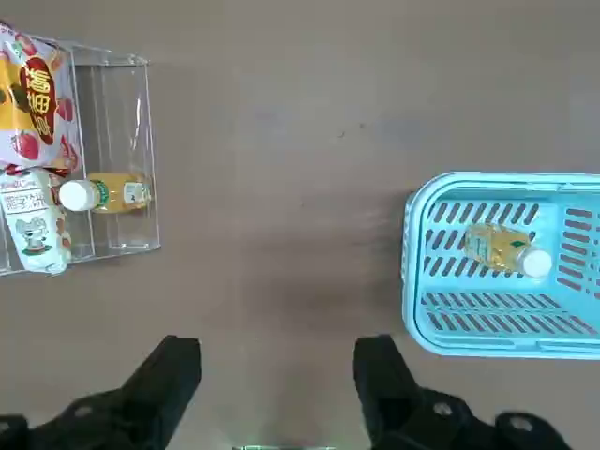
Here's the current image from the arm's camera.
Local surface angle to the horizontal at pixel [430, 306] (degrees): 85
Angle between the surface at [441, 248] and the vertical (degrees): 90
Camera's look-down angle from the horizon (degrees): 80
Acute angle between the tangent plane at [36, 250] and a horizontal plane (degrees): 15
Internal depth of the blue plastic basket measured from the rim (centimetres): 18.2
